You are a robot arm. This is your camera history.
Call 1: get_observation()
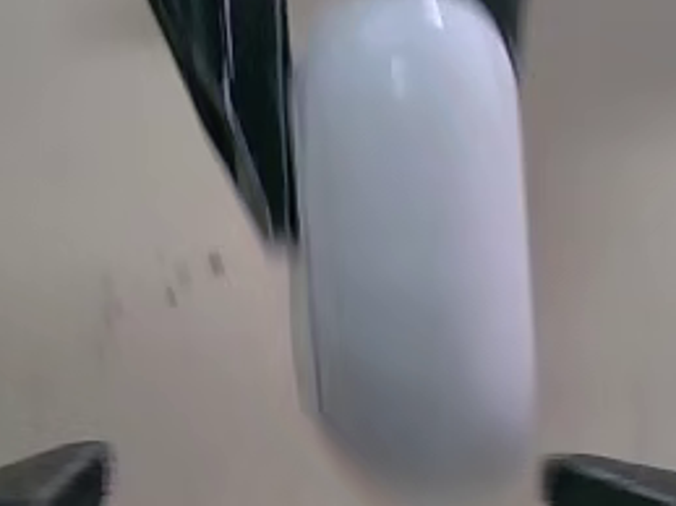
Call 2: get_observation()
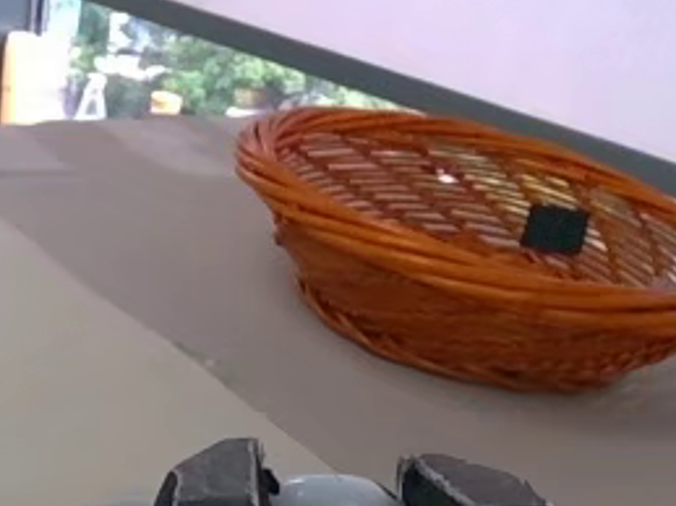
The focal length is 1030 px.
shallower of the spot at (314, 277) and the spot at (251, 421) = the spot at (251, 421)
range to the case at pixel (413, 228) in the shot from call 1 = 4 inches
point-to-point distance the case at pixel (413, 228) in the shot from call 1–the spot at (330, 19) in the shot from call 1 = 1 inch
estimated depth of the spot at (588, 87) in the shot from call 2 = 34 inches
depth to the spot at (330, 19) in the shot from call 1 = 4 inches
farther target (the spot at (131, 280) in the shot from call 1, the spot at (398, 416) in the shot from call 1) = the spot at (131, 280) in the shot from call 1
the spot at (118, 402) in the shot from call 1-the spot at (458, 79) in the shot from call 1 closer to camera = the spot at (458, 79) in the shot from call 1
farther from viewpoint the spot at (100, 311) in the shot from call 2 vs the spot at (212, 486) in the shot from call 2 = the spot at (100, 311) in the shot from call 2
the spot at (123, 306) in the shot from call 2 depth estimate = 19 inches
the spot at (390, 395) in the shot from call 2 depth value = 18 inches
